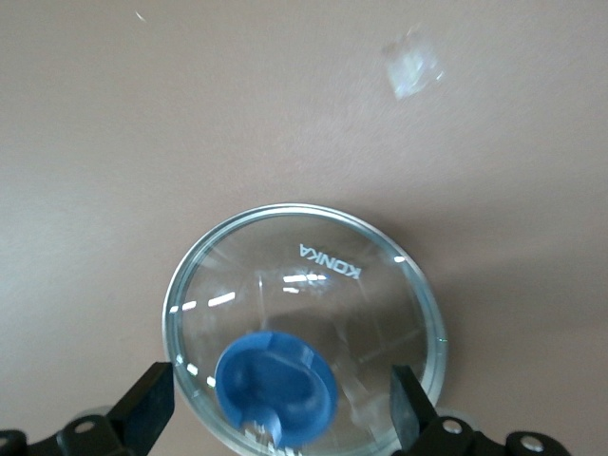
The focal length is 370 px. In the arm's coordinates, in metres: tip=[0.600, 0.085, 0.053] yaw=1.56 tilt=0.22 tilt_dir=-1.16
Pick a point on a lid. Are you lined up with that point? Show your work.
Lid: at (286, 282)
Spot straight below the gripper: (288, 361)
Offset right in the image ~ -0.014 m
Offset up in the image ~ 0.021 m
Image right, in the arm's axes = (cos(yaw), sin(yaw)) = (cos(1.56), sin(1.56)) = (0.011, 1.000)
Image up, in the arm's axes = (-sin(yaw), cos(yaw)) = (-1.000, 0.011)
Move = offset right * image right + offset up * image up = -0.014 * (0.011, 1.000) + 0.021 * (-1.000, 0.011) = (-0.021, -0.014) m
Goal = tip + move = (0.600, 0.085) + (-0.021, -0.014) = (0.579, 0.071) m
Distance to move = sqrt((-0.021)**2 + (-0.014)**2) = 0.025 m
Lined up (within 0.02 m)? 0.025 >= 0.02, so no
